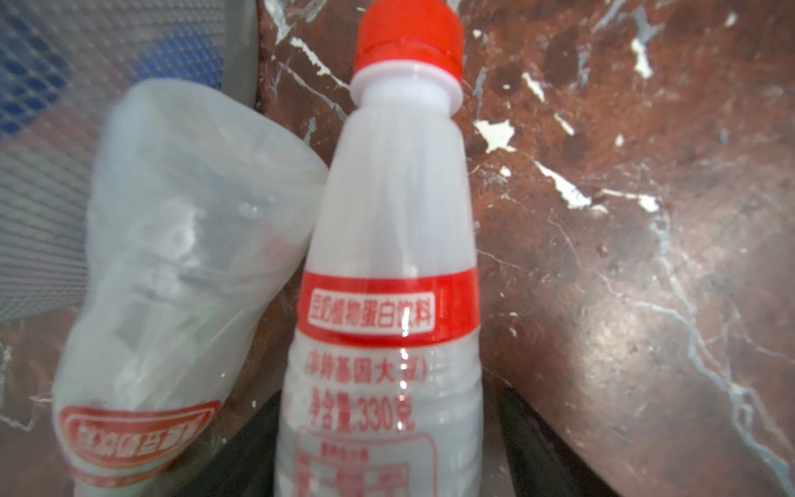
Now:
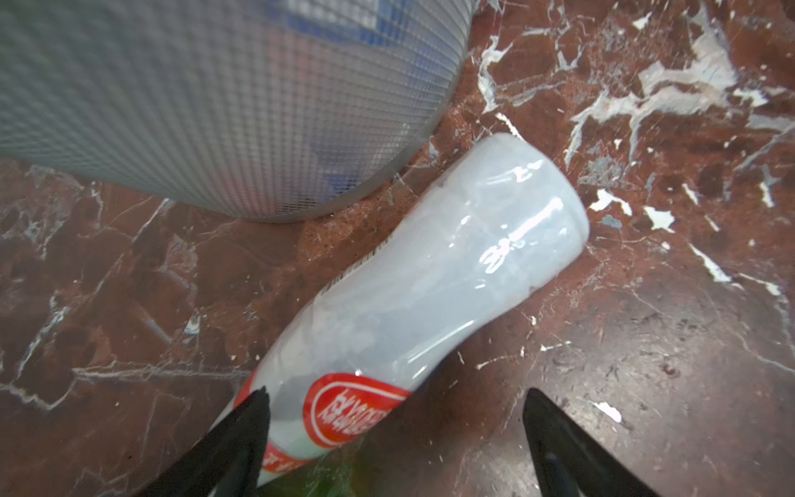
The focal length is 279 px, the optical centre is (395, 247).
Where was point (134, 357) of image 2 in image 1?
hidden
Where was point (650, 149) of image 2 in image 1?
[476, 32]
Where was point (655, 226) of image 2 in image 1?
[490, 147]
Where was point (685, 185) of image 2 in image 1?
[526, 75]
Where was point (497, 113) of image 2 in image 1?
[291, 39]
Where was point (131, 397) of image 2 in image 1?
hidden
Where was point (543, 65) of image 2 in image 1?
out of view
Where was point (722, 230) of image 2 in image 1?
[579, 131]
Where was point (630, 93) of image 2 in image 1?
out of view
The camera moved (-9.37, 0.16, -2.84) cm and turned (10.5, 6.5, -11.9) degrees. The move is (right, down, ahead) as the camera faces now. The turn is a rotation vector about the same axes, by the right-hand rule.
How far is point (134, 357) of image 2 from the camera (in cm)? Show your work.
In image 1: hidden, so can't triangulate
Depth ≈ 17.1 cm
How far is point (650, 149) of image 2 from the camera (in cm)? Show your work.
In image 1: (476, 32)
Lens distortion: small, but non-square pixels can throw off triangulation
Depth ≈ 13.1 cm
